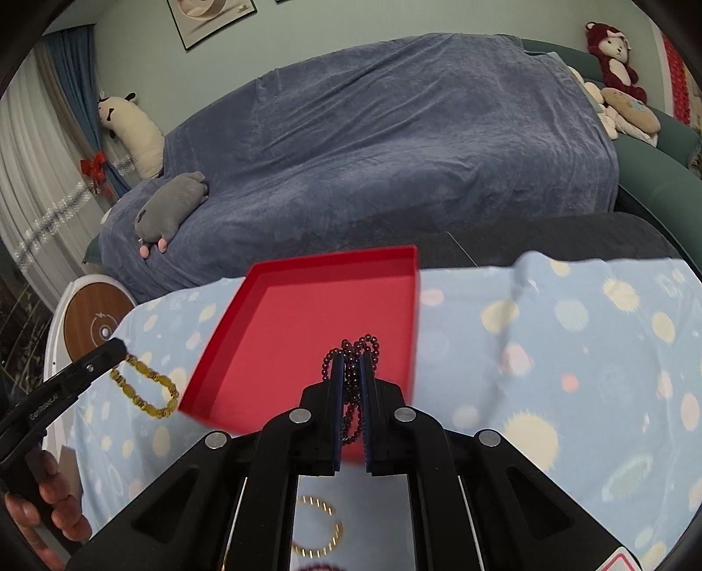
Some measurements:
I'm trying to tell which is farther from the camera, point 295,78 or point 560,290. point 295,78
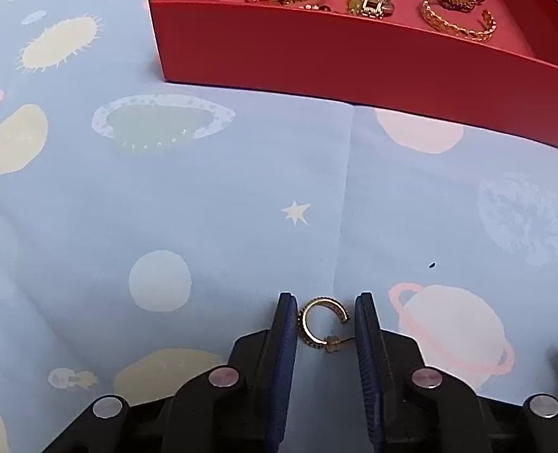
I'm trying to tell which is farther from the camera, point 144,184 or point 428,423. point 144,184
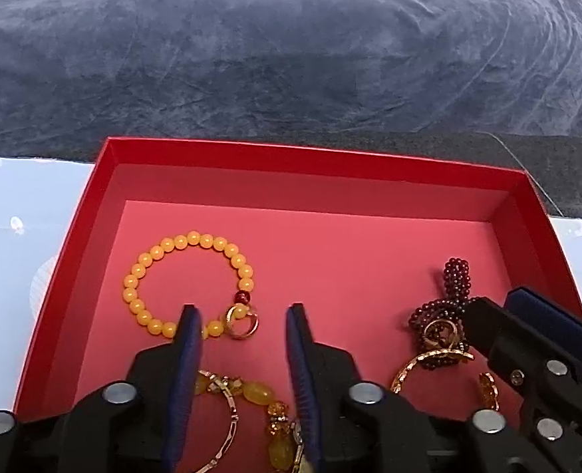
I'm trying to tell which is farther from the camera, point 279,258 or point 247,114. point 247,114
